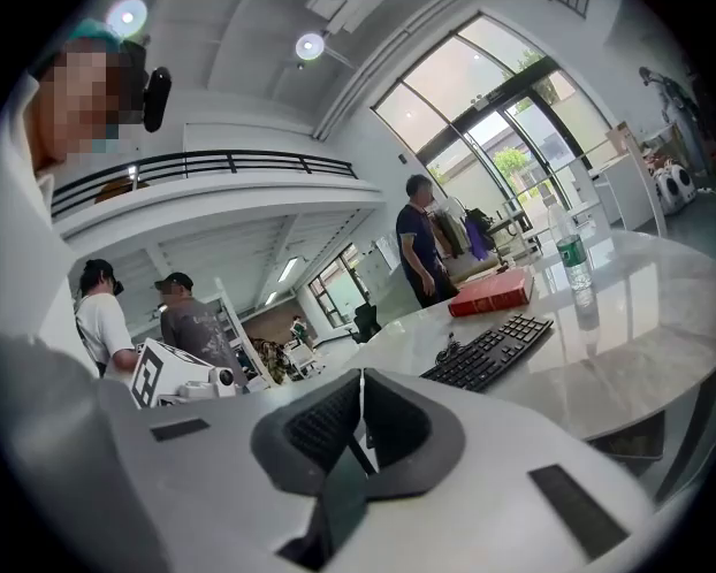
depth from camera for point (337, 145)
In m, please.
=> 3.536
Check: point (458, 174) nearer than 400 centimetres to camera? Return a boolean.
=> true
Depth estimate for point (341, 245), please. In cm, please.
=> 470.1
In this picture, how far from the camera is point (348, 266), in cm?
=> 502.3
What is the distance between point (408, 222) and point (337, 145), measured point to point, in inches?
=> 148.3
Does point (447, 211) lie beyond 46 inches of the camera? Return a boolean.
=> true
